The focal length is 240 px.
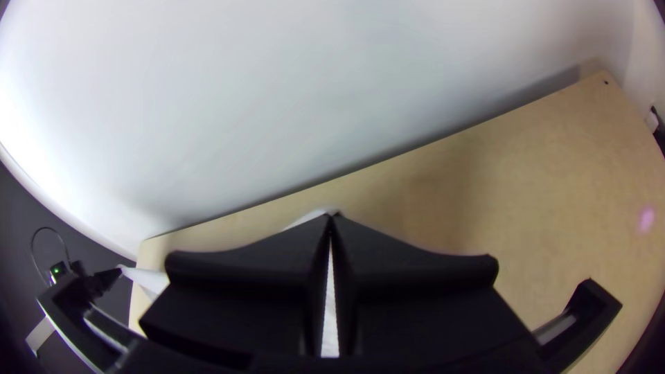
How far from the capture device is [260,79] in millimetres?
220

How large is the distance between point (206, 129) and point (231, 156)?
0.055 meters

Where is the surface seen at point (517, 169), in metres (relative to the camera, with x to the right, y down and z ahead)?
(0.171, 0.010, 0.169)

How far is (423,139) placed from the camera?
0.294 metres

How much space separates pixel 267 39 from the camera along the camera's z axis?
0.188m

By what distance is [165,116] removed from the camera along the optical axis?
0.783 ft

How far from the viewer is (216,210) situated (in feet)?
1.354

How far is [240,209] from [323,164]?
19.7cm

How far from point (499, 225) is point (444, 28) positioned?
0.183 metres

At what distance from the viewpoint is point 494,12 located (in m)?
0.159

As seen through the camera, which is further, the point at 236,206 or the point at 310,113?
the point at 236,206

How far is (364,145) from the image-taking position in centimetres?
29.8

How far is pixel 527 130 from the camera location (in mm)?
178

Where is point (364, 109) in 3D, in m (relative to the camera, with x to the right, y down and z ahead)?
(0.036, -0.054, 0.256)

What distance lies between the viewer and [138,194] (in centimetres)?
36.8

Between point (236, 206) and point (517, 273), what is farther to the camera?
point (236, 206)

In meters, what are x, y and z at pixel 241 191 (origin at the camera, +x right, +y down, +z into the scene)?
(-0.146, 0.054, 0.365)

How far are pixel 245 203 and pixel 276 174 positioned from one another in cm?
10.7

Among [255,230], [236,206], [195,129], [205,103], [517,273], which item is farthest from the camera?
[236,206]

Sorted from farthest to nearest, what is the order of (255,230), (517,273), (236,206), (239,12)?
(236,206), (255,230), (239,12), (517,273)

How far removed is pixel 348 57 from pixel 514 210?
0.668ft

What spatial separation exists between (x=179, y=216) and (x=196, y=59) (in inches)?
15.36

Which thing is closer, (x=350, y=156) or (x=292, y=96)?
(x=292, y=96)
